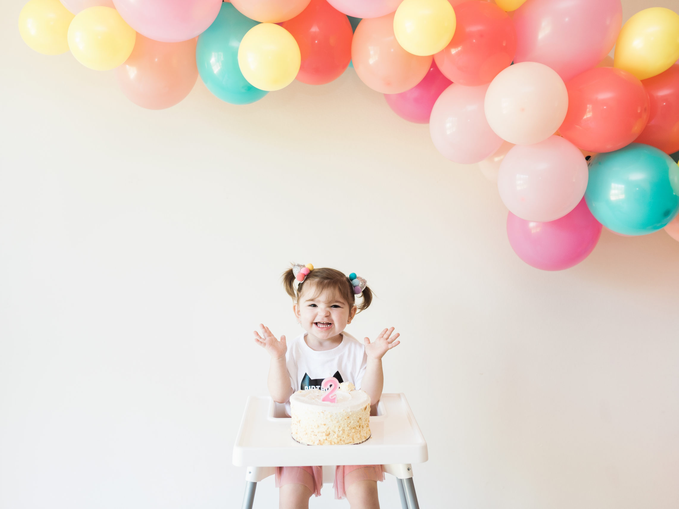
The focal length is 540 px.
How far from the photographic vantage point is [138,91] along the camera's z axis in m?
1.53

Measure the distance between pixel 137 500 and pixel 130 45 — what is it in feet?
5.13

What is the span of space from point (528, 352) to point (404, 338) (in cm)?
48

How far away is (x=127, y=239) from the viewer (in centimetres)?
194

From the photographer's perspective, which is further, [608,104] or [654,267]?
[654,267]

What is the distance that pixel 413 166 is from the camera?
202cm

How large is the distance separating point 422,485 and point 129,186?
156cm

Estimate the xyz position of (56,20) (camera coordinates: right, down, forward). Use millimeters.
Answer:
(-783, -647, 1478)

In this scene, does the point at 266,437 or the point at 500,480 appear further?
the point at 500,480

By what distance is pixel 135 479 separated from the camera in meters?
1.96

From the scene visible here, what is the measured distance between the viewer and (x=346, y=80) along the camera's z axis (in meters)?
1.98

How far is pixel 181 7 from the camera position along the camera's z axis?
1291 mm

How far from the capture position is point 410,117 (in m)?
1.75

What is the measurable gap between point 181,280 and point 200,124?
0.57 m

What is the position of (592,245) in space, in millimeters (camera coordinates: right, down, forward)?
(784, -27, 1692)

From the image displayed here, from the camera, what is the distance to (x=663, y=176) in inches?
56.0

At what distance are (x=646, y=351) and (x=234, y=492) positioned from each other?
1653mm

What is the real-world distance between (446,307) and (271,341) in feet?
2.57

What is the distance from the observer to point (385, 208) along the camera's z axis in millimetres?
2016

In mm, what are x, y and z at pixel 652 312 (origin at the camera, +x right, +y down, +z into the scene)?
(1197, 221, 2093)

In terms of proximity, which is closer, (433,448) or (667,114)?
(667,114)
